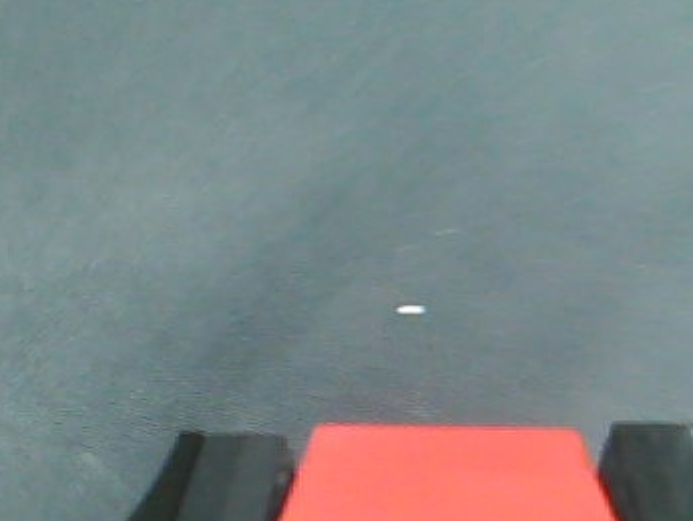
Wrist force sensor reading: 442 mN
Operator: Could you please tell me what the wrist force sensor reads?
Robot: 442 mN
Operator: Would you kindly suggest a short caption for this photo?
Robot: Gripper's view over a plain surface
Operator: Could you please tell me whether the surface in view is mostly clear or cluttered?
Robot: The surface is mostly clear.
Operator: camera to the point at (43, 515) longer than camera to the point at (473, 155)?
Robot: No
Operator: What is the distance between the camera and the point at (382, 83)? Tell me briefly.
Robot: 40.8 centimeters from the camera.
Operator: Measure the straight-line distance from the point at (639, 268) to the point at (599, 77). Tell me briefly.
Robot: My estimate is 8.8 centimeters.
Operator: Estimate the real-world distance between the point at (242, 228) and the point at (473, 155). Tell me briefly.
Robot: That's roughly 9.5 centimeters.
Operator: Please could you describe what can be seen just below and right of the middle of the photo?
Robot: A small, white, oblong speck or mark
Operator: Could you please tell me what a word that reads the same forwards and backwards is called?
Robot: A palindrome
